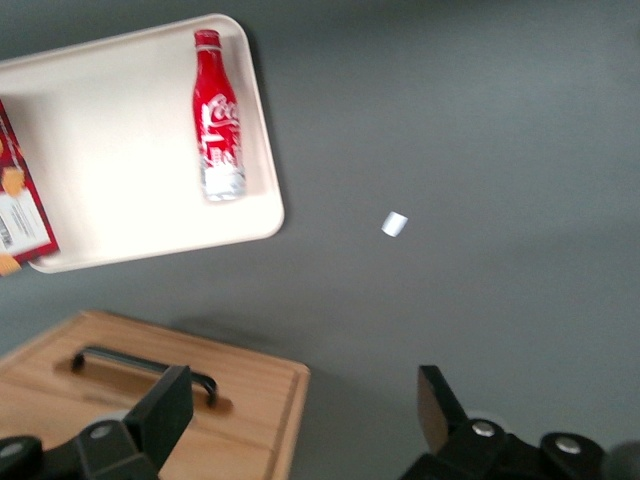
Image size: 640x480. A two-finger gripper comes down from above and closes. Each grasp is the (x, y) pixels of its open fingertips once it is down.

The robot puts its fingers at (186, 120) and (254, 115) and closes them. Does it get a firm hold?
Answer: Yes

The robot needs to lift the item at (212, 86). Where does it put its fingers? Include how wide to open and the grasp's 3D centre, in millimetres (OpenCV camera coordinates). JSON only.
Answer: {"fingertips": [[188, 121], [252, 124]], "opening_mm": 80, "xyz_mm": [-127, -144, 471]}

